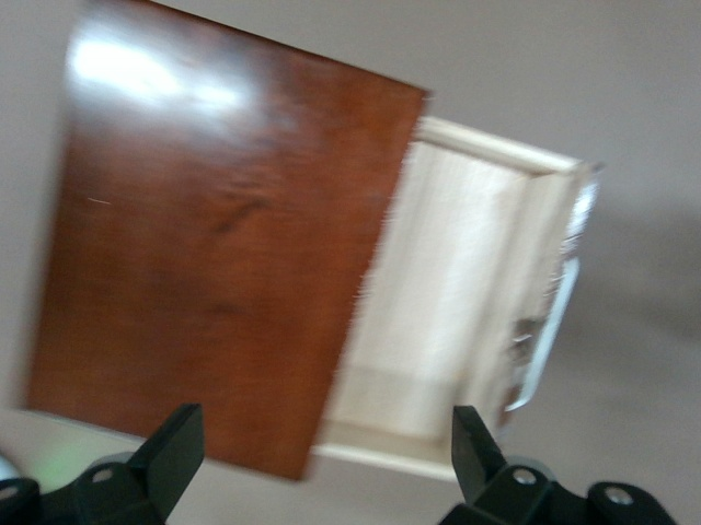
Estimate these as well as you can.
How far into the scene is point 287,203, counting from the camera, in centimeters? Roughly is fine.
33cm

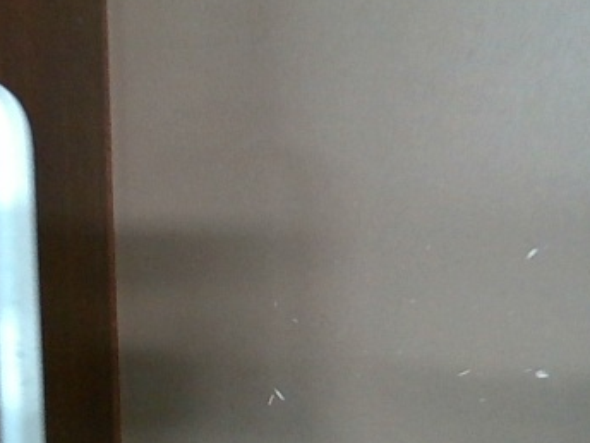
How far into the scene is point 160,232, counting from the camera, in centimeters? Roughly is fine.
33cm

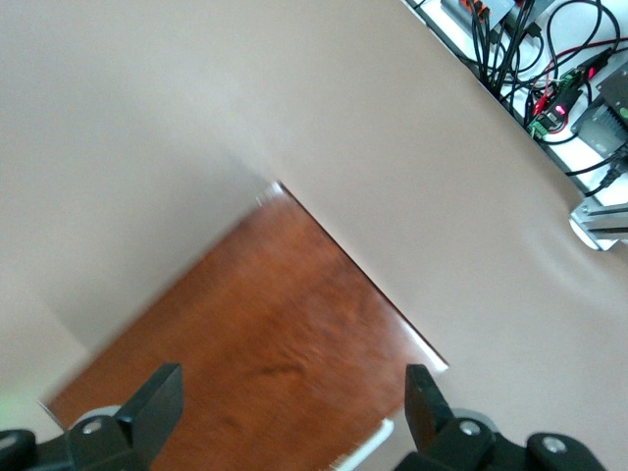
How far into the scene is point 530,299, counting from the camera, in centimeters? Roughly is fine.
60cm

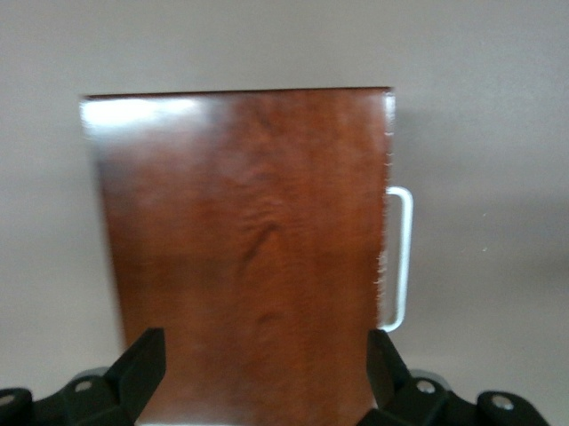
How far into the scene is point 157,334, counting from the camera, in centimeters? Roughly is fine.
15cm

